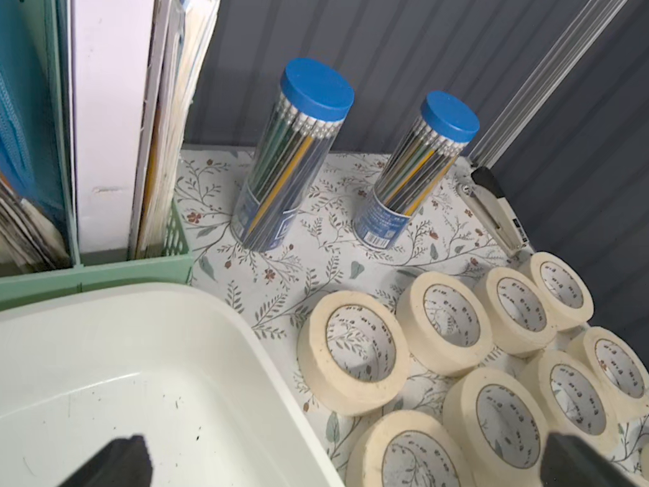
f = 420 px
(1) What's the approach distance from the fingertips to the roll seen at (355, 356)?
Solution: 281 mm
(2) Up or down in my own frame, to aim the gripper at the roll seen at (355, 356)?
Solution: down
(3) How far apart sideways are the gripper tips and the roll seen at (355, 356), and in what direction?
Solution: right by 17 mm
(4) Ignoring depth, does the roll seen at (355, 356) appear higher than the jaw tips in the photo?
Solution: yes
